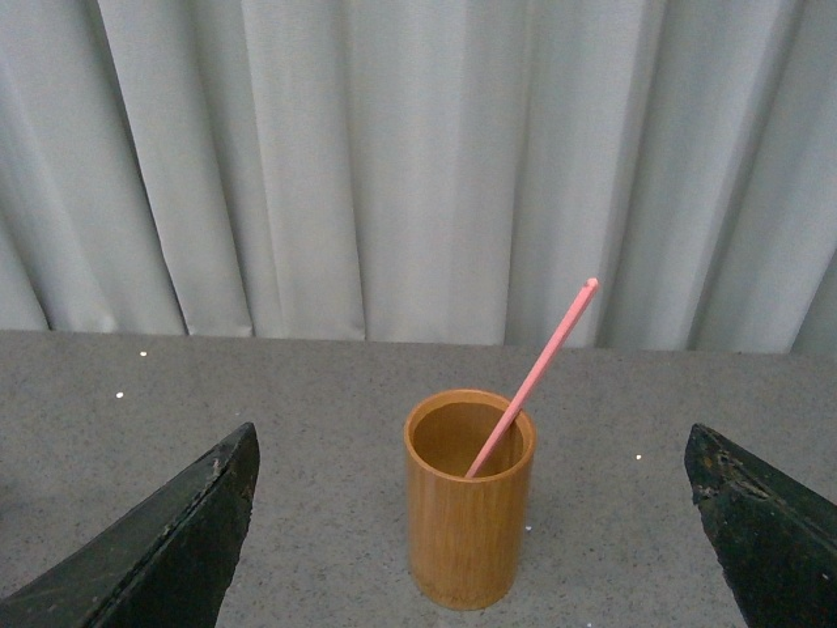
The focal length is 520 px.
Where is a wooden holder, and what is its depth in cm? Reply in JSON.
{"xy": [466, 522], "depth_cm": 29.9}
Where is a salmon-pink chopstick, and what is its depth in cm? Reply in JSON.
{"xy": [591, 284], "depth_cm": 30.4}
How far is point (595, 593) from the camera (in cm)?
36.0
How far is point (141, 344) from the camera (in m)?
0.619
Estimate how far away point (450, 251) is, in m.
0.566
